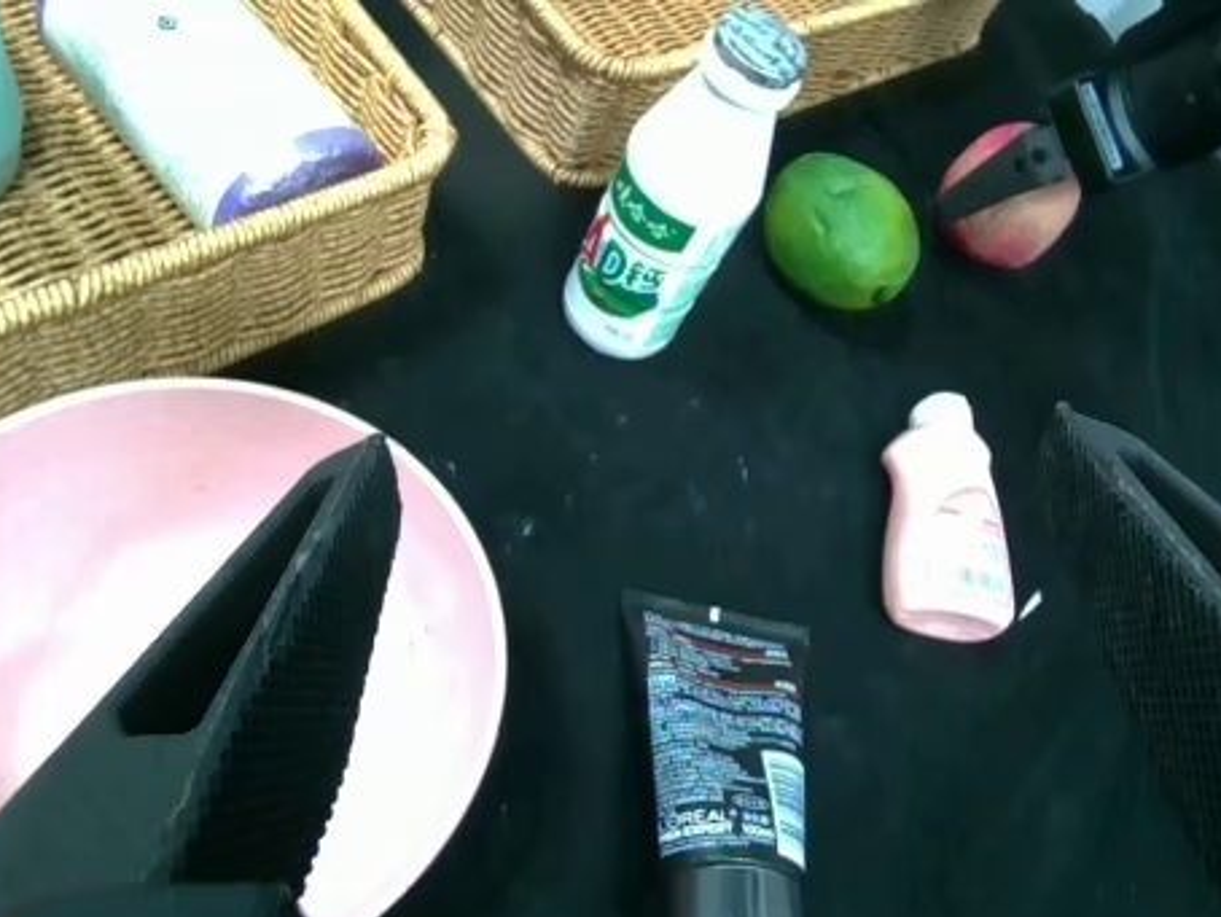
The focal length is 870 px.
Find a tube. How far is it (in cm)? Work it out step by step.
Location: (716, 767)
Endpoints: (652, 774), (805, 774)
Size in pixels = 805 - 652 = 153 px
Actual size ~ 5.1 cm
Depth = focal length * actual size / size in pixels = 870 * 5.1 / 153 = 29.0 cm
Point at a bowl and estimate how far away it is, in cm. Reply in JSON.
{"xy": [47, 563], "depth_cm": 23.3}
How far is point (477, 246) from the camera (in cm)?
36.8
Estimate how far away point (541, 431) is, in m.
0.338
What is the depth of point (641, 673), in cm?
30.0
